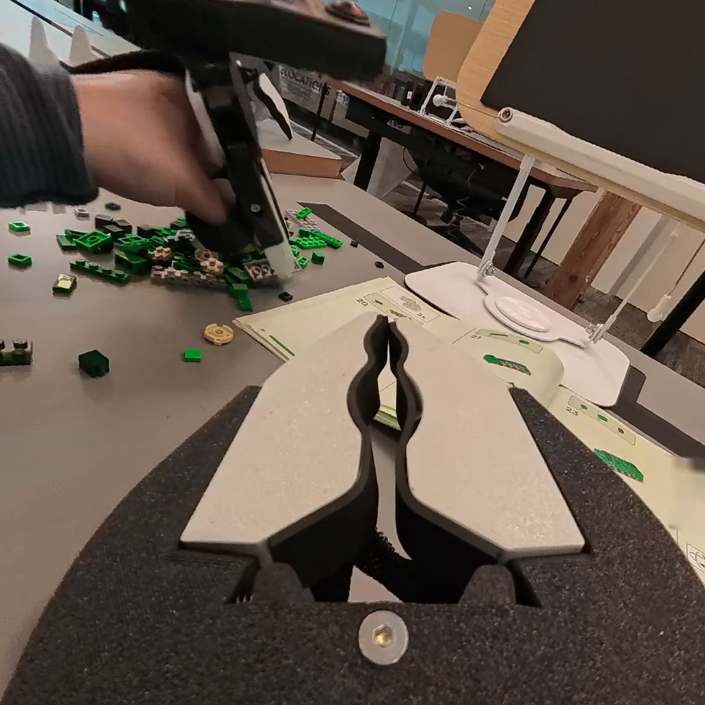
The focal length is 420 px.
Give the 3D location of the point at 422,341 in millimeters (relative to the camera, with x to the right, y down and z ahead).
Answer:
(19, -3, 111)

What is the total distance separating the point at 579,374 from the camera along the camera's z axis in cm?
36.1

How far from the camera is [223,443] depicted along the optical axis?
0.083m

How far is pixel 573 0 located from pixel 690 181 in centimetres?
18.8

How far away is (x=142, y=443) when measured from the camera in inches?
7.42

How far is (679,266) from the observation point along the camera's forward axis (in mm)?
2957

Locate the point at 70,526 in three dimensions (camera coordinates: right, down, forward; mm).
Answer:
(-97, 60, 154)

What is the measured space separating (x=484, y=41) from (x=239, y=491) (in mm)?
459

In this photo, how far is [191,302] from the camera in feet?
0.930

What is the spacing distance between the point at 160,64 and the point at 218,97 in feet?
0.165

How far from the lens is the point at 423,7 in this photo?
3848mm

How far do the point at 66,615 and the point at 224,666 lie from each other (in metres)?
0.025

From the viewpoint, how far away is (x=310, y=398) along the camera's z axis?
0.093 meters

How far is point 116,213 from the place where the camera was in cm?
35.5

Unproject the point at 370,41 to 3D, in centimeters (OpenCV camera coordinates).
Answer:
(1.0, -16.1, 21.4)

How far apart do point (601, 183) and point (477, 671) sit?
1.272 feet

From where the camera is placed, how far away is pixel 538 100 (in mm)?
347
